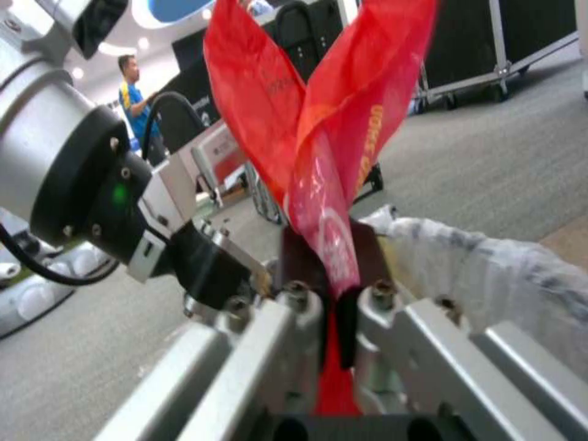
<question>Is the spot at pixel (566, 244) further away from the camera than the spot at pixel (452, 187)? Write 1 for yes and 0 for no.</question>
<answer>0</answer>
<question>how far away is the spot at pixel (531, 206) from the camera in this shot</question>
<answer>761 millimeters.</answer>
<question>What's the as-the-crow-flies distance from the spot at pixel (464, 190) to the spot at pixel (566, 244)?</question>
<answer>407 millimeters.</answer>
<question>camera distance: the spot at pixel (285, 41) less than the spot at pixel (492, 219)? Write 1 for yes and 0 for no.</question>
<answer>0</answer>
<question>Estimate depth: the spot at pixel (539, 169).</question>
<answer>913 millimeters.</answer>
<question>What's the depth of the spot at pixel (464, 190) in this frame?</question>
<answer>995 millimeters.</answer>
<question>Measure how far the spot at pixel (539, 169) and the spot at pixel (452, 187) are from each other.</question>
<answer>243 millimeters.</answer>
